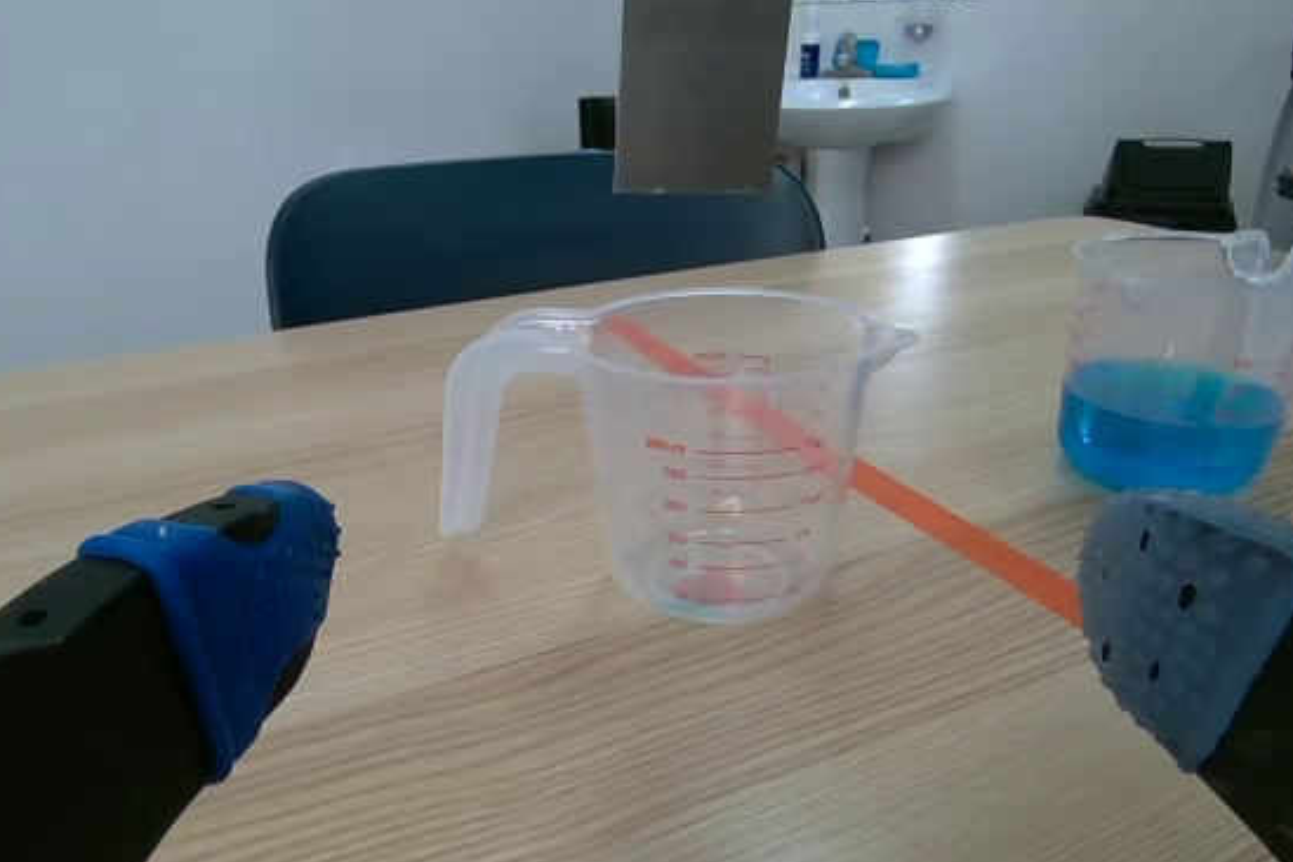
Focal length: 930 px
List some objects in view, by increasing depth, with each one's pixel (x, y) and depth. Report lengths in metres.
clear plastic measuring cup: [724, 425]; 0.244 m
orange strip: [1032, 578]; 0.313 m
dark blue chair: [375, 241]; 0.678 m
white sink: [837, 123]; 2.290 m
metal faucet: [844, 55]; 2.486 m
soap bottle: [811, 45]; 2.486 m

